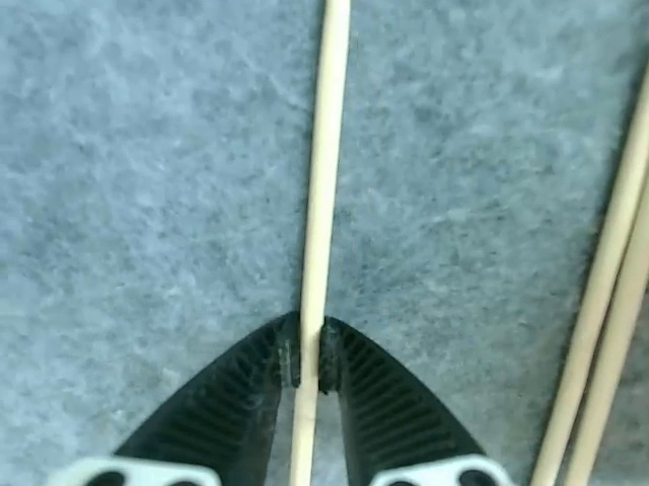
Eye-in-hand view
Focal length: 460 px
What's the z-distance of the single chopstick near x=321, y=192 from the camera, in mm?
About 104 millimetres.
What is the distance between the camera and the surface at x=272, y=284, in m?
About 0.115 metres.
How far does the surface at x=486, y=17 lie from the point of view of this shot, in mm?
About 96 millimetres.
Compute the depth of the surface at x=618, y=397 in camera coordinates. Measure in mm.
About 130 millimetres.
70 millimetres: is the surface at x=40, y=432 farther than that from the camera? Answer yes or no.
Yes.
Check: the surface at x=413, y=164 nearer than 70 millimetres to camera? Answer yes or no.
No.
